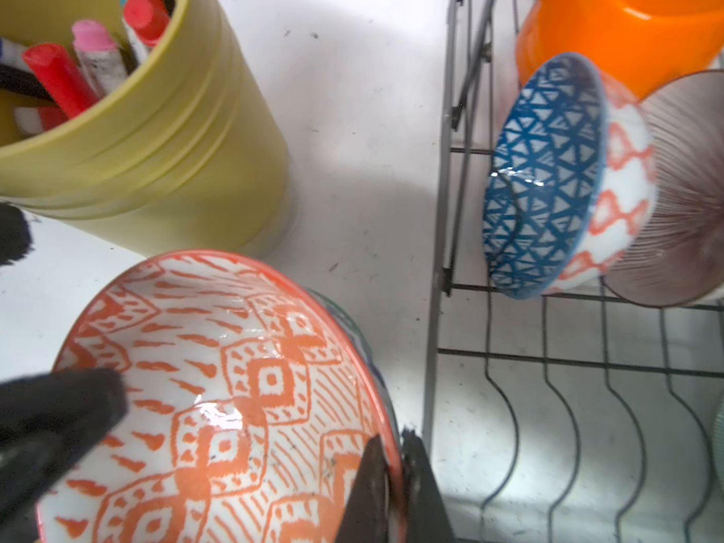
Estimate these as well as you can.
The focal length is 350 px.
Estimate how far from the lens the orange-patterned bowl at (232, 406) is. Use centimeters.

14.6

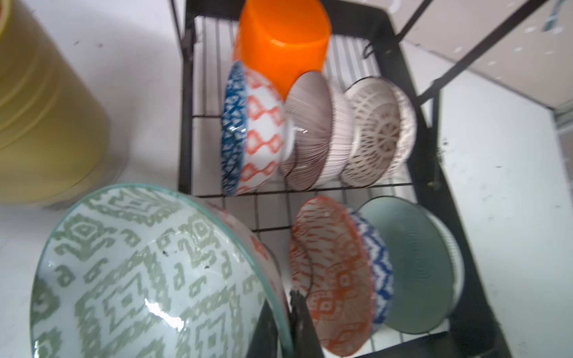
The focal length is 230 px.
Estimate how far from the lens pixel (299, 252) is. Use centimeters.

24.8

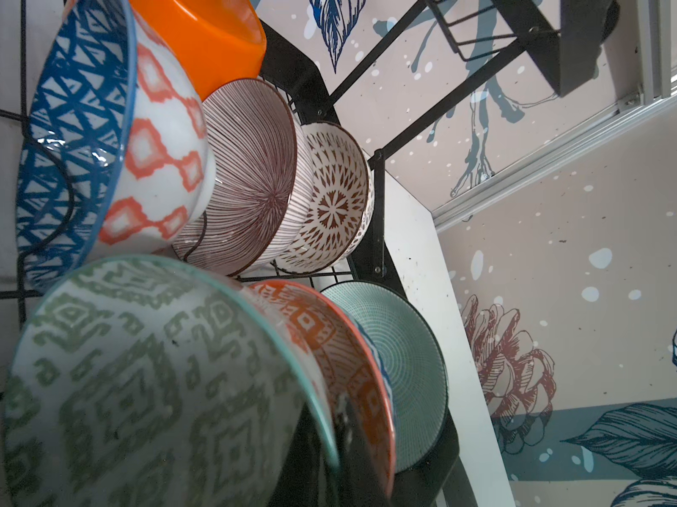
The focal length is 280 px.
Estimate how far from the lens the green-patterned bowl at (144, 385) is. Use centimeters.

12.3

